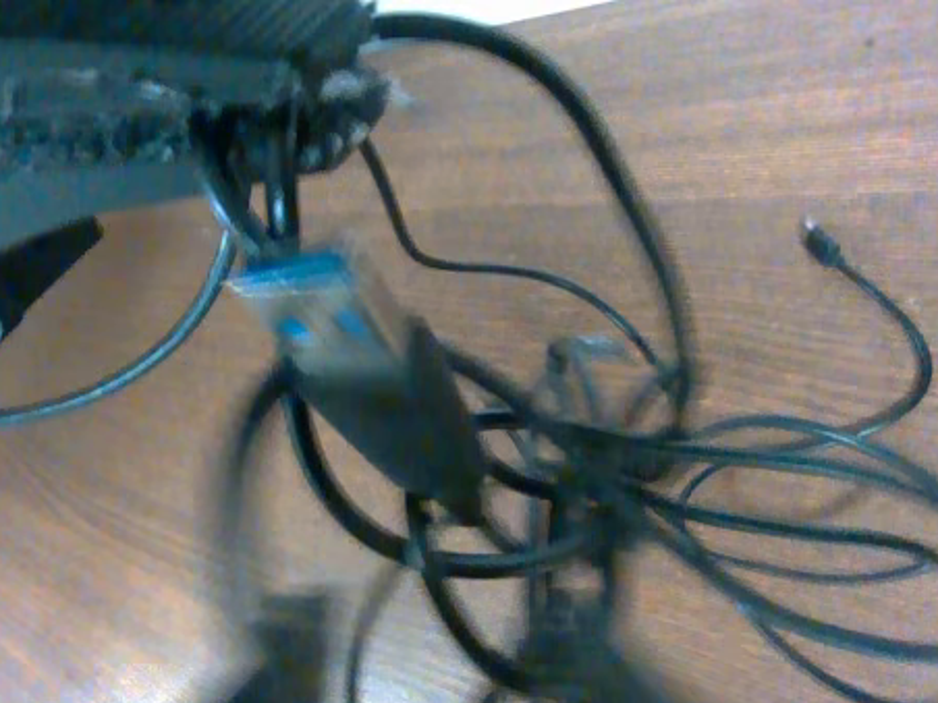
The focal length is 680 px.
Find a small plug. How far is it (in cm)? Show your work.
Location: (824, 249)
Edges: (801, 226), (840, 265)
Size in pixels = √((840 − 801)² + (265 − 226)²) = 55 px
True size ≈ 2.5 cm
Depth = focal length × true size / size in pixels = 680 × 2.5 / 55 = 30.9 cm
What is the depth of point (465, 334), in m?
0.387
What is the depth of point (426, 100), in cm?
48.2
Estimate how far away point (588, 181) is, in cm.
38.1
